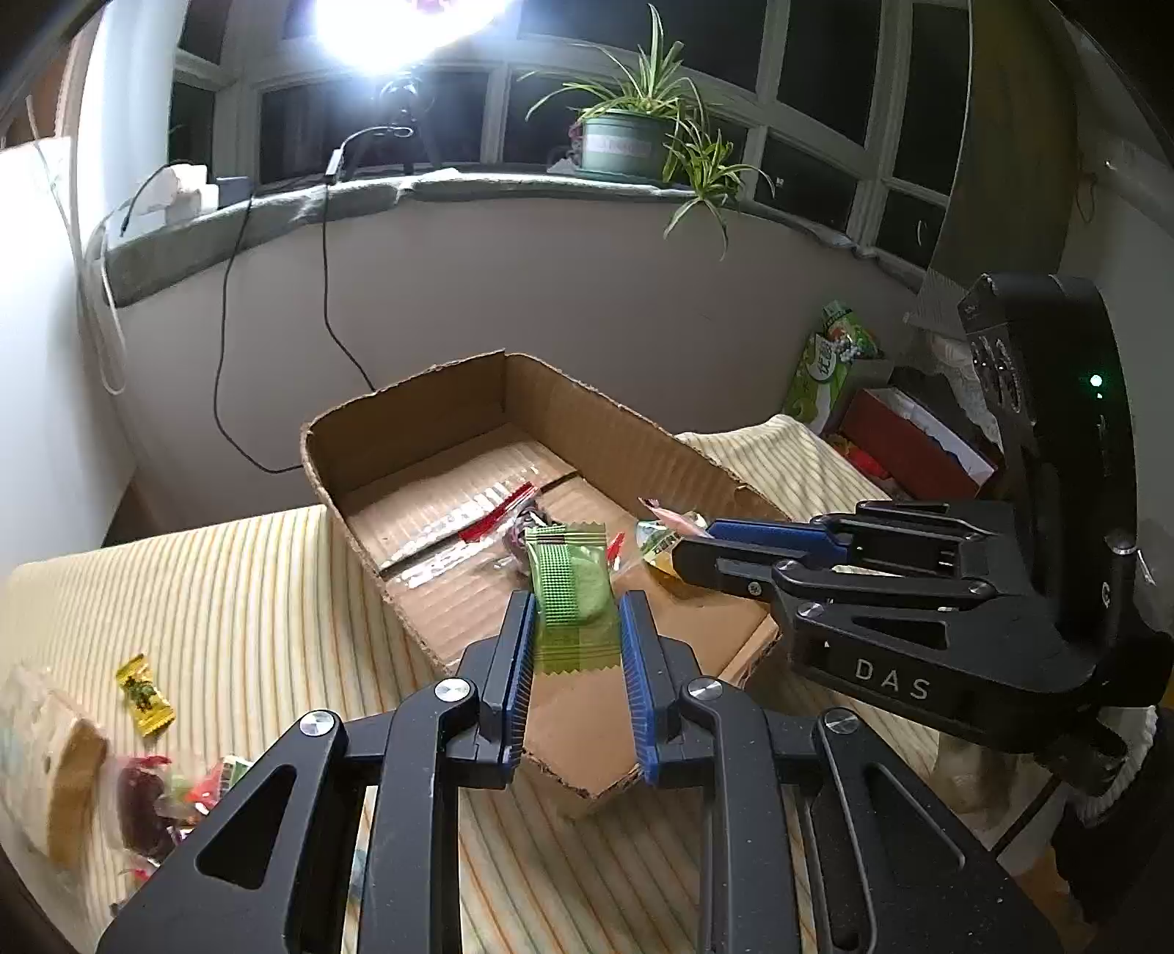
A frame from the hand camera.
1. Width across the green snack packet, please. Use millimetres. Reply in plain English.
To grasp the green snack packet, the gripper must open about 21 millimetres.
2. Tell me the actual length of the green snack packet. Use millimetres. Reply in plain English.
The longest side of the green snack packet is approximately 43 millimetres.
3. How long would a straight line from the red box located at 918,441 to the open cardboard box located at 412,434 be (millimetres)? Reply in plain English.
The Euclidean distance from the red box located at 918,441 to the open cardboard box located at 412,434 measures 791 millimetres.
